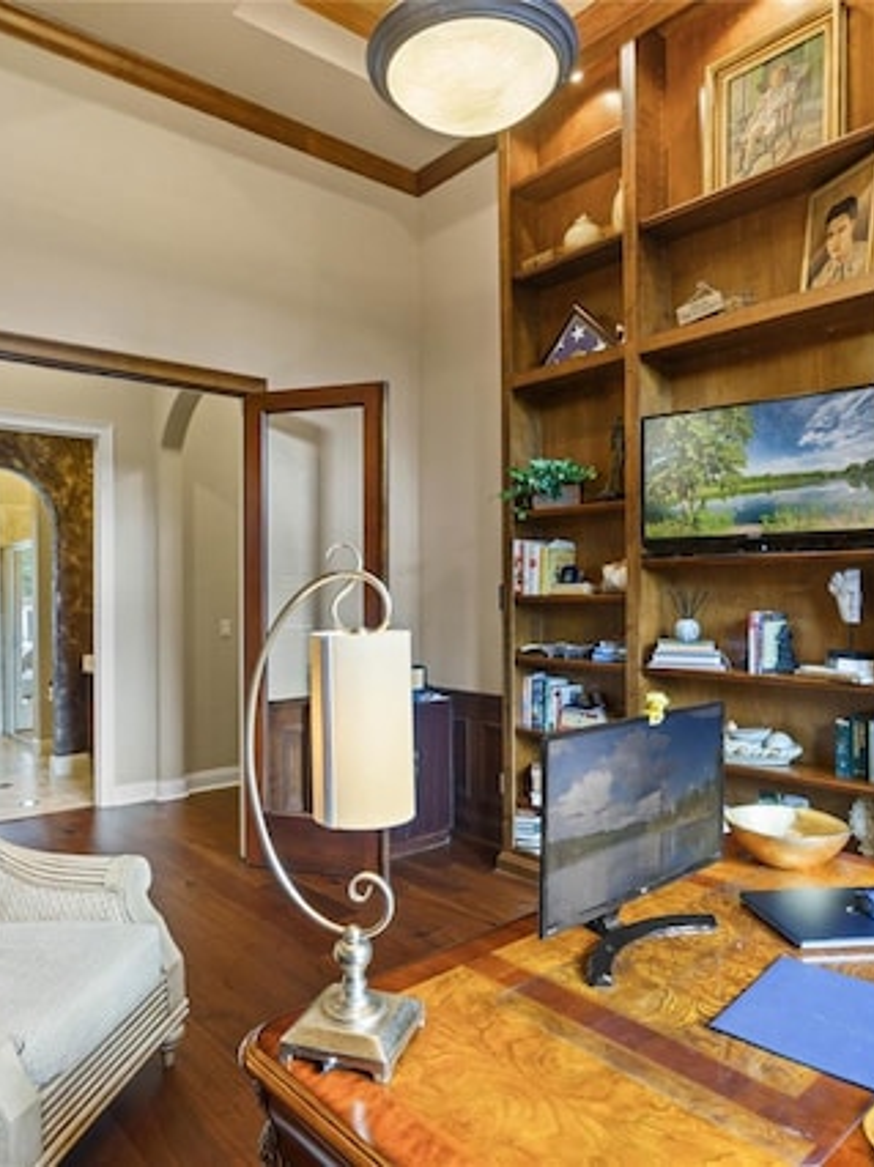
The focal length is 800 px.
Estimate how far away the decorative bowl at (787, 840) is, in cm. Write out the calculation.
Opposite edges: (726, 824), (851, 837)
Physical size ≈ 27.7 cm
Size in pixels = sqrt((851 - 726)^2 + (837 - 824)^2) = 126 px
Depth = focal length * physical size / size in pixels = 800 * 27.7 / 126 = 175.9 cm
